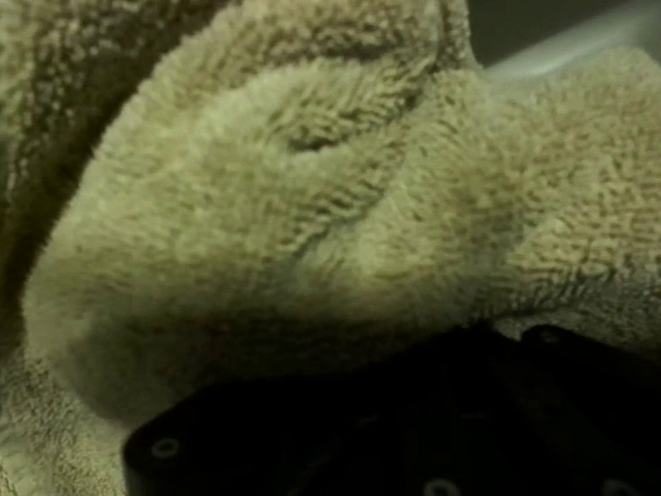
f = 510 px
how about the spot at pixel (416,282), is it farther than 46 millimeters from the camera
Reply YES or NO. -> YES
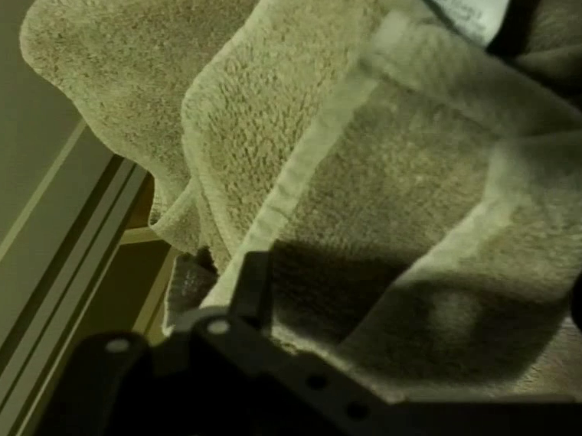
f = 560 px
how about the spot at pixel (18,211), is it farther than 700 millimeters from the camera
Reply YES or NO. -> YES
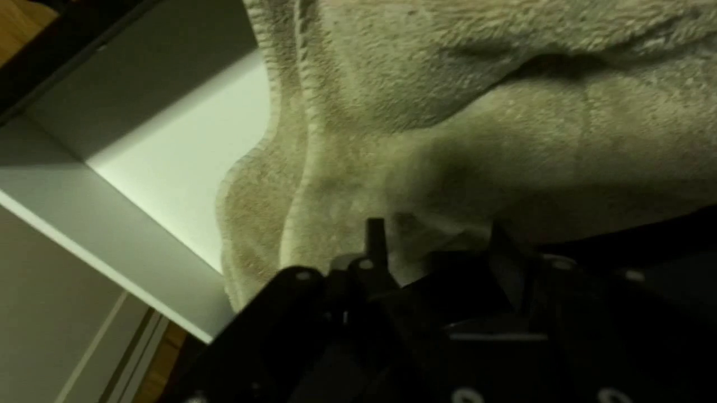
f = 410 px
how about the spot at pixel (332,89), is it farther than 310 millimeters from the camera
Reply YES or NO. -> NO
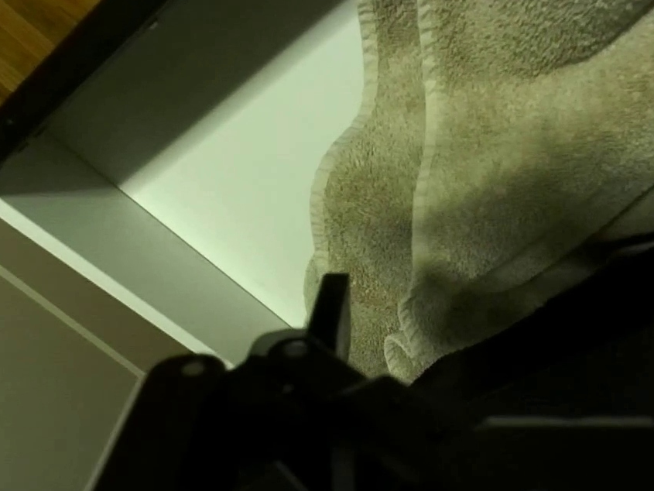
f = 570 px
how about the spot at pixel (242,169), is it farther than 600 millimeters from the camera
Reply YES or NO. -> NO
